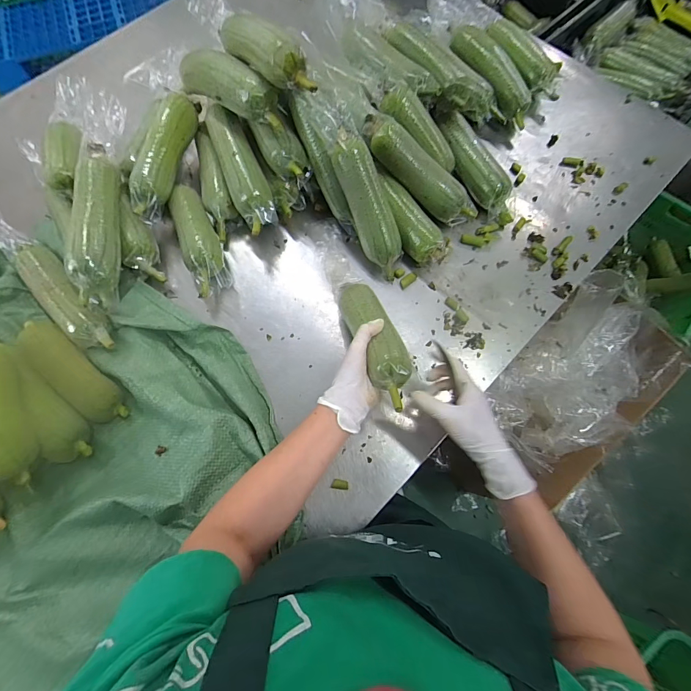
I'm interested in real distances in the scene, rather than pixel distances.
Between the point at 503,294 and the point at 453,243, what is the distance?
12.7 cm

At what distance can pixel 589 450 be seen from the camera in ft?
2.360

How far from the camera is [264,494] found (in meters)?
0.380

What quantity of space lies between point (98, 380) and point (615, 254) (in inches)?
62.05

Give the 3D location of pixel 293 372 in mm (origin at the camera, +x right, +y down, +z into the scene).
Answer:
(-82, 42, 576)

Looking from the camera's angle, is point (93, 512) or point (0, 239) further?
point (0, 239)

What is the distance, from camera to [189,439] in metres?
0.492

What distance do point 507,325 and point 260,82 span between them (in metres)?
0.525

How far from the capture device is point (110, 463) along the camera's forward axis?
0.521 metres

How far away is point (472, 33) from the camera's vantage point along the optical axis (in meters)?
0.722

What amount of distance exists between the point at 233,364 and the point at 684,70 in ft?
4.213

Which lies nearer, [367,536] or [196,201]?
[367,536]

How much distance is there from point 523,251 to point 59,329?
2.491 feet

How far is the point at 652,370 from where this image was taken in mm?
657

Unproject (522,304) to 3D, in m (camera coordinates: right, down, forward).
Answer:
(0.293, -0.067, 0.598)

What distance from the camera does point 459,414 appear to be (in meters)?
0.428

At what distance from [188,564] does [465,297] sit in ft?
1.695

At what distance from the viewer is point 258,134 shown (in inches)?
23.17

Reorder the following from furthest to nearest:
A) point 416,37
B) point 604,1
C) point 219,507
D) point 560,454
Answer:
point 604,1
point 560,454
point 416,37
point 219,507

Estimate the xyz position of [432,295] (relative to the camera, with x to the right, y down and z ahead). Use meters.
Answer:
(0.148, -0.085, 0.611)

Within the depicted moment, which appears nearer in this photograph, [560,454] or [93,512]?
[93,512]

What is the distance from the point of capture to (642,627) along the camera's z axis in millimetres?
902

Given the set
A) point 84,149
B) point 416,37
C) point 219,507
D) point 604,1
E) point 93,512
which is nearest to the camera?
point 219,507
